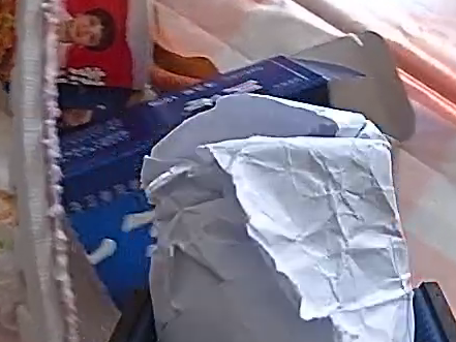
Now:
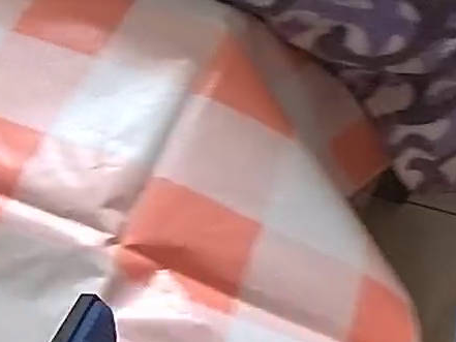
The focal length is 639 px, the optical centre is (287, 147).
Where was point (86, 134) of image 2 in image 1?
out of view
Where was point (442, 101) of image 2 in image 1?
out of view
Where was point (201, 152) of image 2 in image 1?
out of view
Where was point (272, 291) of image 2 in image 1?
out of view
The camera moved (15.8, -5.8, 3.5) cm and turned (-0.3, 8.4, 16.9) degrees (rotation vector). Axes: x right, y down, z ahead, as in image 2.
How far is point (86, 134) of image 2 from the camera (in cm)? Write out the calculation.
Match in image 1: out of view, so can't triangulate
Estimated depth ≈ 29.5 cm
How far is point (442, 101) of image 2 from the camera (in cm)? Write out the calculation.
Match in image 1: out of view, so can't triangulate
Estimated depth ≈ 39.0 cm
